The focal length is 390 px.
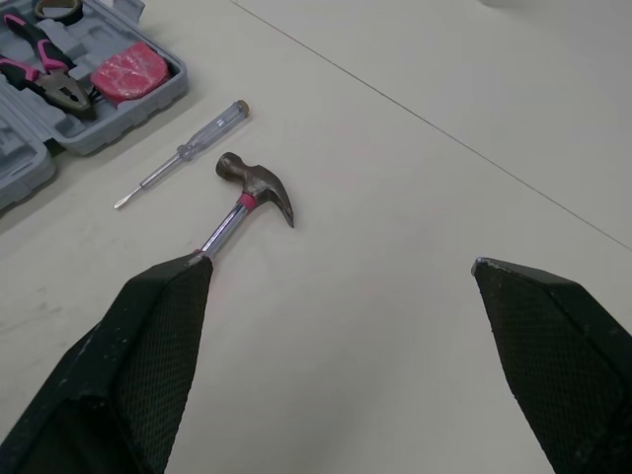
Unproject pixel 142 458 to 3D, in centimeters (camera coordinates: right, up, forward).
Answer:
(-2.8, -3.5, 6.0)

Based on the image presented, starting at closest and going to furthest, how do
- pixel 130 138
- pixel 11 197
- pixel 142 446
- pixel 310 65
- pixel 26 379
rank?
pixel 142 446, pixel 26 379, pixel 11 197, pixel 130 138, pixel 310 65

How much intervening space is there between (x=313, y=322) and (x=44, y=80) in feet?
0.966

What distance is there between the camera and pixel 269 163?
11.92 inches

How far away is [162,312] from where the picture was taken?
6.8 centimetres

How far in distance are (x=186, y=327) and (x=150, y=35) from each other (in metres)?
0.385

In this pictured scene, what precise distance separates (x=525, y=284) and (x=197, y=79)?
0.339 m

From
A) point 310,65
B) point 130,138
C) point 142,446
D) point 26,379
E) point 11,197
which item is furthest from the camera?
point 310,65

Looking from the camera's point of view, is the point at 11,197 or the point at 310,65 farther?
the point at 310,65

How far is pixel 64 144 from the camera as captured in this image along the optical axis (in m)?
0.282

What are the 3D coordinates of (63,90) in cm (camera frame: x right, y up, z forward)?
(-20.8, 12.2, 31.0)

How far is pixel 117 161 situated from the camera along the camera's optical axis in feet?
0.980

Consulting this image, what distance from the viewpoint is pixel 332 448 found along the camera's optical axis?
8.11 inches

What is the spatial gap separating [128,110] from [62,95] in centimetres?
6.1

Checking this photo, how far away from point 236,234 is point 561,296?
22.7 cm

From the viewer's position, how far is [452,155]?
1.029ft

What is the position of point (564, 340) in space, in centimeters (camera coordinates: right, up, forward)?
(4.3, -1.8, 6.7)

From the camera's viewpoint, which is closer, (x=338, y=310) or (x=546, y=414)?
(x=546, y=414)

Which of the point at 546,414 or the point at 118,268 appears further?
the point at 118,268

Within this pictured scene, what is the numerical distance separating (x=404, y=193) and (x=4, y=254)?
285mm

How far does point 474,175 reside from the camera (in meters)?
0.305

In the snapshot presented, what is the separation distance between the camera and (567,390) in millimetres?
67

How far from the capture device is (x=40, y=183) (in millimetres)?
279
